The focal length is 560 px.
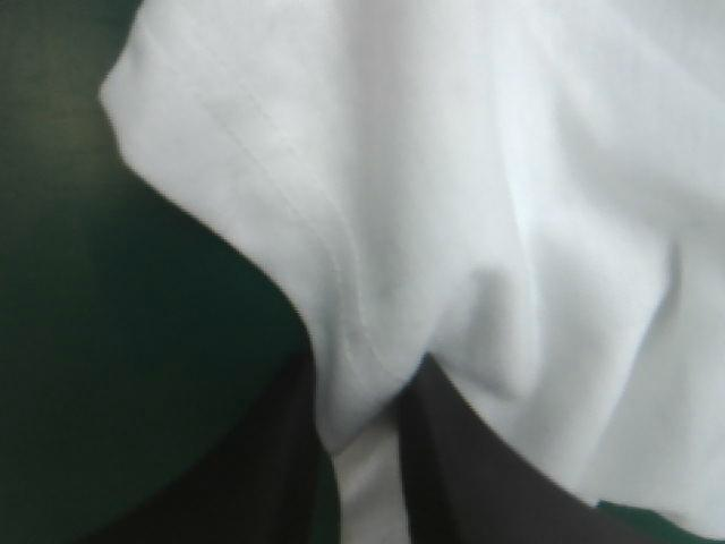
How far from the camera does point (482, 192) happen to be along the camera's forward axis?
0.108m

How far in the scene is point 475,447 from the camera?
80mm

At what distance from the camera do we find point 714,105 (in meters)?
0.112

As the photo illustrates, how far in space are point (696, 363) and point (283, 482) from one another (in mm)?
102

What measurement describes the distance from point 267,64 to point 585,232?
0.073 m

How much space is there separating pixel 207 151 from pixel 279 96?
0.016 meters

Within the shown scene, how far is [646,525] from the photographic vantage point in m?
0.140

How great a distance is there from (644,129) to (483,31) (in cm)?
3.9

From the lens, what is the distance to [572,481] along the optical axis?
13.0cm

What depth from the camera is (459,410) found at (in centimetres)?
9.0

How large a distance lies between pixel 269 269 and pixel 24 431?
0.196 ft

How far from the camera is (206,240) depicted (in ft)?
0.329

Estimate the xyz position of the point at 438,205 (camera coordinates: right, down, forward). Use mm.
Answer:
(15, -7, 105)

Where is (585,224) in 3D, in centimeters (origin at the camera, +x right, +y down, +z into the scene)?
(4.8, -0.4, 11.9)

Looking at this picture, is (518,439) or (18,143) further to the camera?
(518,439)

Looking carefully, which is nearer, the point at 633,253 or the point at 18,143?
the point at 18,143

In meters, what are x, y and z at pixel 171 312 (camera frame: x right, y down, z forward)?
(-0.034, 0.012, 0.103)

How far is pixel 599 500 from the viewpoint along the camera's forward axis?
13.5 cm

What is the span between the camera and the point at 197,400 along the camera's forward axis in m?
0.111
